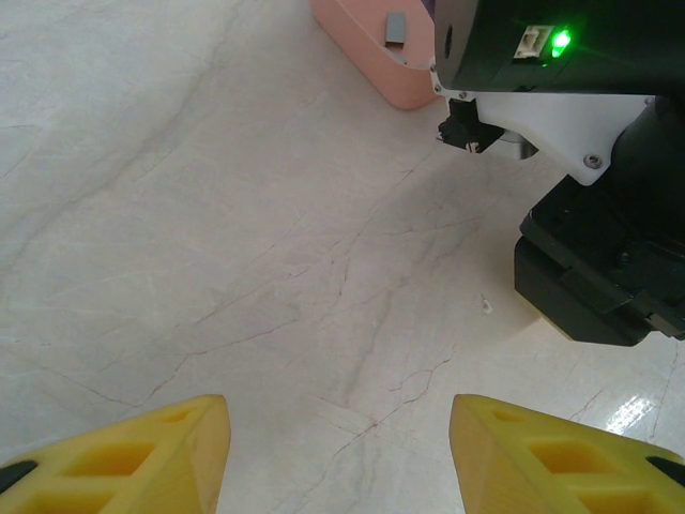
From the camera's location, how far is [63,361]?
0.717ft

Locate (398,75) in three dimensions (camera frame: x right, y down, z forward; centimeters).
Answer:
(3.6, -10.5, 24.0)

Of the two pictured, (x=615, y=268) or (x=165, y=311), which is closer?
(x=615, y=268)

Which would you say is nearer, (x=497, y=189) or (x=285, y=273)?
(x=285, y=273)

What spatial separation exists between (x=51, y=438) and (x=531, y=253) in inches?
9.60

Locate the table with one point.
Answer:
(215, 213)

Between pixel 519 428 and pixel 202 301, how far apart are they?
0.623 feet

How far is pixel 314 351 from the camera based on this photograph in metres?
0.22

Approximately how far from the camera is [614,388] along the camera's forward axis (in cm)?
22.0

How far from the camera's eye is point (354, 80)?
280 mm

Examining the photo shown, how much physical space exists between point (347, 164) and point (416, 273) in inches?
3.15

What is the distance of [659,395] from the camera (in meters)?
0.22

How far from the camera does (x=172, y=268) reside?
23.6 centimetres

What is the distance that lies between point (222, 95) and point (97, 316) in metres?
0.16

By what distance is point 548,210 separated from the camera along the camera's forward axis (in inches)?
5.70

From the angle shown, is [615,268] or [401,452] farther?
[401,452]

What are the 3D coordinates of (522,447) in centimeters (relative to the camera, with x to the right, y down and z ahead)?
(3.0, 3.0, 6.6)

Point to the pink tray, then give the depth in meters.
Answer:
(369,71), 0.267 meters

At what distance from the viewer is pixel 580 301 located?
0.550 ft
